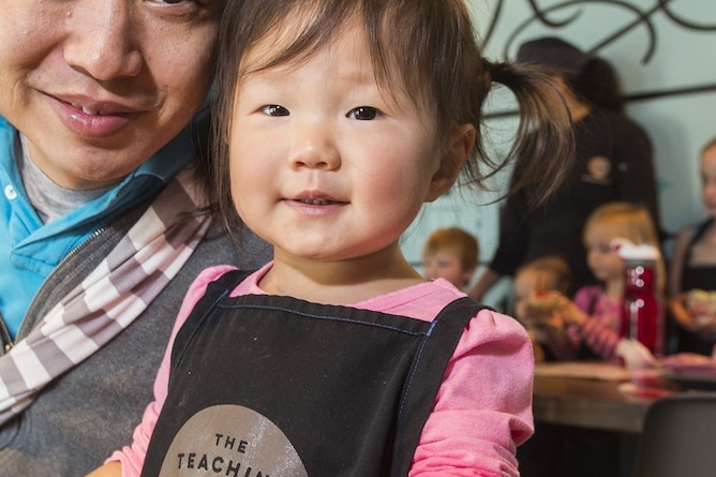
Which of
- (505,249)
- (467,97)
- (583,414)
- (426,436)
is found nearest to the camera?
(426,436)

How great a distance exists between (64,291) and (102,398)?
0.12 metres

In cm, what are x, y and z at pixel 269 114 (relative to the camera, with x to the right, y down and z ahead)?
(-8, -11, 100)

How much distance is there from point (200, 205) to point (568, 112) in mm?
413

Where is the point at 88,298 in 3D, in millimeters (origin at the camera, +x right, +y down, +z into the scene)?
(-287, 64, 1151)

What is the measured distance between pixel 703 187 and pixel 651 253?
4.14 ft

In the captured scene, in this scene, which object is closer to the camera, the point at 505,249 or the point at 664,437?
the point at 664,437

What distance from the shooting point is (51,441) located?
118 centimetres

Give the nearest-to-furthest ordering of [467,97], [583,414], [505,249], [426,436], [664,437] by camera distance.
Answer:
[426,436], [467,97], [664,437], [583,414], [505,249]

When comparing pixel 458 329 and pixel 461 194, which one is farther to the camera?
pixel 461 194

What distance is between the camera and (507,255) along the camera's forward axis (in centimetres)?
438

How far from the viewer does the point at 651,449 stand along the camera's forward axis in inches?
69.3

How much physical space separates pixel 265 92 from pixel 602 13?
12.5 feet

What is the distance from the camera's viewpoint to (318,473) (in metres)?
0.90

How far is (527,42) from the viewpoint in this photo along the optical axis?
4738 millimetres

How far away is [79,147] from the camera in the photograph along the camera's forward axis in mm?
1080

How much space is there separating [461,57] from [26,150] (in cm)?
54

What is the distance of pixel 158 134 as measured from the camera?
1.11 meters

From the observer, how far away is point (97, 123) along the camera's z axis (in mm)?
1066

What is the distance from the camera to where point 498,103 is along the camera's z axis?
1.29 meters

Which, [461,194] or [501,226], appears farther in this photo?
[501,226]

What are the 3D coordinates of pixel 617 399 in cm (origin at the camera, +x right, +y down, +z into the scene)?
(50, 31, 214)

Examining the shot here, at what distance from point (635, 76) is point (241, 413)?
382cm
